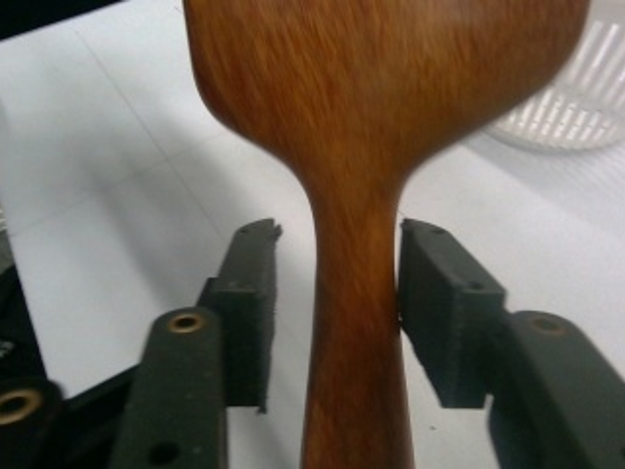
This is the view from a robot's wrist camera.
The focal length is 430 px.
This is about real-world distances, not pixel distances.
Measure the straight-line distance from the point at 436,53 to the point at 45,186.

28.1 cm

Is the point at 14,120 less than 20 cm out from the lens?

No

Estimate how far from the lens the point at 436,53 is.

8.6 cm

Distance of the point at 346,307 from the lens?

8.9 cm

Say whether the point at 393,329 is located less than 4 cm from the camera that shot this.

No

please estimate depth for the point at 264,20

8.5 cm

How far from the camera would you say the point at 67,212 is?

26.4 cm

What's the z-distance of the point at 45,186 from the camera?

27.9 cm

